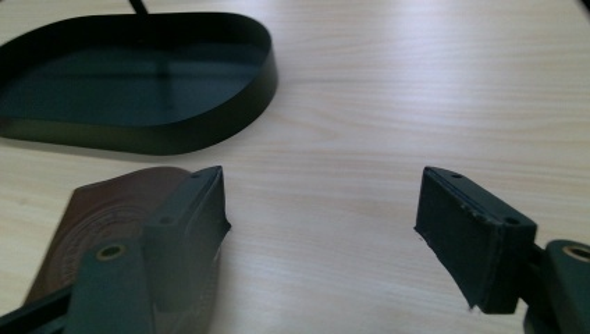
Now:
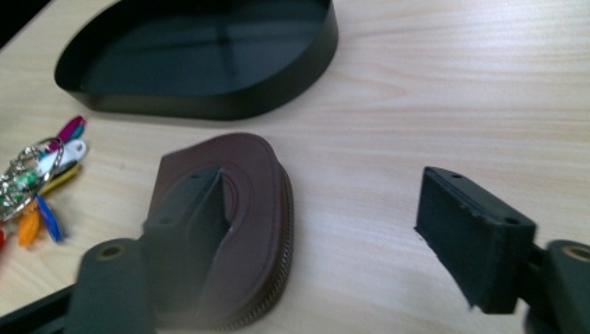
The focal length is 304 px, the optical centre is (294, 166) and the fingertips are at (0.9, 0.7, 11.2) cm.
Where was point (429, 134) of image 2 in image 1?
[359, 176]
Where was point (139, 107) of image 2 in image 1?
[57, 136]
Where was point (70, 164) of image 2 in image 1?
out of view
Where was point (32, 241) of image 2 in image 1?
out of view
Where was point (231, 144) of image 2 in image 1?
[159, 177]
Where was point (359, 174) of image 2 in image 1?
[291, 214]
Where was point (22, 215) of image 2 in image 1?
out of view
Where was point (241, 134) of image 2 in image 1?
[171, 168]
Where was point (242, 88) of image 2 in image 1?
[178, 121]
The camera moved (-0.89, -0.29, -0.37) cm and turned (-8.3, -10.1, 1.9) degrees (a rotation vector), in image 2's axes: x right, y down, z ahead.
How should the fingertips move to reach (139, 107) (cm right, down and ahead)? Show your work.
In image 1: (57, 136)
Lens distortion: small, but the point shifts too little to triangulate reliably
Depth ≈ 25.7 cm
Right of the camera = (x − centre x) × depth ÷ focal length = (139 − 294) × 25.7 ÷ 304 = -13.1 cm
Down from the camera = (y − centre y) × depth ÷ focal length = (107 − 166) × 25.7 ÷ 304 = -5.0 cm
From the fingertips = (right, down, depth) − fingertips = (-13.1, -5.0, 25.7) − (0.9, 0.7, 11.2) = (-14.0, -5.7, 14.5) cm
Between the fingers? no
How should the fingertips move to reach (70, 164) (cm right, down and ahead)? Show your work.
In image 1: out of view, so can't triangulate
Depth ≈ 25.3 cm
Right of the camera ≈ -18.9 cm
Down from the camera ≈ -0.1 cm
From the fingertips = (right, down, depth) − fingertips = (-18.9, -0.1, 25.3) − (0.9, 0.7, 11.2) = (-19.8, -0.8, 14.1) cm
Between the fingers? no
